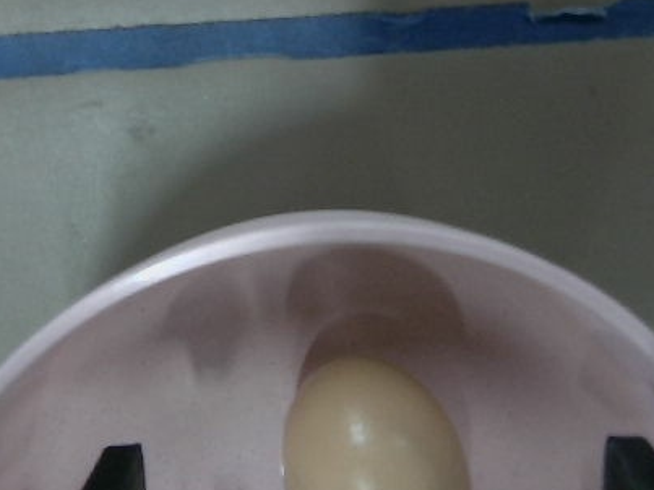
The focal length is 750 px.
How far is the pink bowl at (192, 354) from my fingertips, in cm? No need to be exact.
=> 5 cm, roughly.
The egg at (374, 468) — depth, in cm? No need to be exact.
=> It's about 17 cm away.
